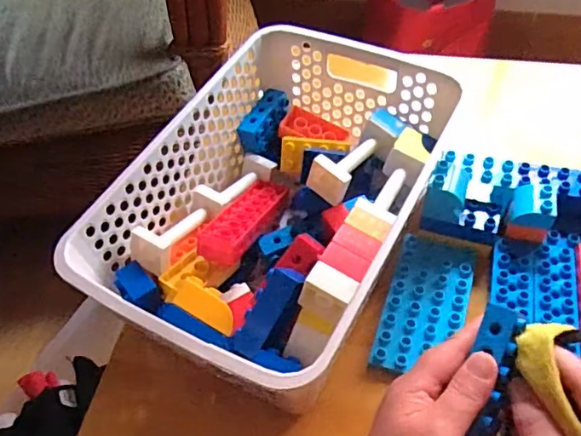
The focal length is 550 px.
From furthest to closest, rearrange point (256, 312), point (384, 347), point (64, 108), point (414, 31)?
point (414, 31)
point (64, 108)
point (384, 347)
point (256, 312)

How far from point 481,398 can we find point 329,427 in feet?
0.41

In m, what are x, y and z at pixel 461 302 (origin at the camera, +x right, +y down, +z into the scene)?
(0.138, 0.068, 0.443)

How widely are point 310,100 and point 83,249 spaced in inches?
10.74

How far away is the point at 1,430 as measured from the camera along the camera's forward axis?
0.62 m

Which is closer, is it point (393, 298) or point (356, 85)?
point (393, 298)

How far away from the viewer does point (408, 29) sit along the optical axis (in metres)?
1.13

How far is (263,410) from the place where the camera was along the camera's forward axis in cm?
41.1

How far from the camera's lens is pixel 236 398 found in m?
0.42

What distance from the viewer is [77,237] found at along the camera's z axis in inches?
15.25

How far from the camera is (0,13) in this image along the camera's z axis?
34.62 inches

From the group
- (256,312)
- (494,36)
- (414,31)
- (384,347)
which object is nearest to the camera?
(256,312)

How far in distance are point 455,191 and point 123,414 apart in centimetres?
31.3

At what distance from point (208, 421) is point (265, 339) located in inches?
3.56

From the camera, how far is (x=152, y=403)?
16.66 inches

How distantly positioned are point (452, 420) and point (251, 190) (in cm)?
27.1

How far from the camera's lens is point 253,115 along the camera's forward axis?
529 millimetres

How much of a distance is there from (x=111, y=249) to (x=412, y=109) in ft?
0.95

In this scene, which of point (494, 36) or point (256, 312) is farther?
point (494, 36)

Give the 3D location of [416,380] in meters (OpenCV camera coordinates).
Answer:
(0.078, 0.101, 0.343)

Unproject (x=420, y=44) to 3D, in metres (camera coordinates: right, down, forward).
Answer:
(0.268, -0.358, 1.132)

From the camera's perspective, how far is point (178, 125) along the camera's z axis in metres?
0.45

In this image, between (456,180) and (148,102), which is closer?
(456,180)
